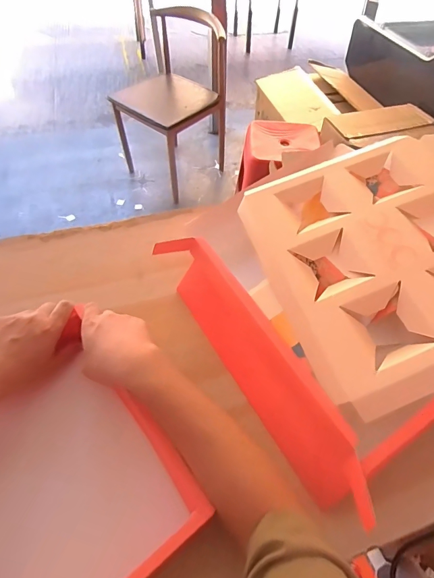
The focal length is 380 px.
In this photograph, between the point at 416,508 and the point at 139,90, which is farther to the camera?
the point at 139,90

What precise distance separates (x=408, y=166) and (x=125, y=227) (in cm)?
51.1

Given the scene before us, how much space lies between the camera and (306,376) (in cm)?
47.6

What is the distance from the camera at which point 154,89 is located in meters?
1.565

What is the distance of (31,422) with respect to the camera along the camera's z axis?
0.495 metres

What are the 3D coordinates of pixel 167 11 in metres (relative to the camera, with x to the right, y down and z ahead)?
(-0.196, -1.099, 1.404)

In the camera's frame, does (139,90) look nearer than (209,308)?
No

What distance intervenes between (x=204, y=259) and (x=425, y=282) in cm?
31.0

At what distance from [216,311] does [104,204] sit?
1.250 m

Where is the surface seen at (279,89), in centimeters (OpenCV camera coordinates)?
(30.3, -97.5, 173.1)

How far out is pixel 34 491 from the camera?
19.61 inches

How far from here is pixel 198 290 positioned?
1.998 feet

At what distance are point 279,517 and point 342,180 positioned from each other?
45.4 cm

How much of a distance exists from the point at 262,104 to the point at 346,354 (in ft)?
5.707

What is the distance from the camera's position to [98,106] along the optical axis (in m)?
2.002

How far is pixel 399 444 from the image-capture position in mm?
410

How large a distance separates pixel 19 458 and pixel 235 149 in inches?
70.11

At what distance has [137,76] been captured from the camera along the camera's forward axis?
2.185 m

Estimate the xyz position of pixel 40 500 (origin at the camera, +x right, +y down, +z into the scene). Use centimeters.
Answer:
(-21.0, 25.1, 50.2)

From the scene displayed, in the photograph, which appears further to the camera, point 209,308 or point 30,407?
point 209,308

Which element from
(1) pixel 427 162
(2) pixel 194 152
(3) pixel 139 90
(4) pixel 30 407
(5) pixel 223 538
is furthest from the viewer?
(2) pixel 194 152

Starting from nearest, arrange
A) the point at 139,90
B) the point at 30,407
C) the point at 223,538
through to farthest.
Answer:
the point at 223,538 < the point at 30,407 < the point at 139,90

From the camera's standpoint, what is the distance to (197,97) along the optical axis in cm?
155.3
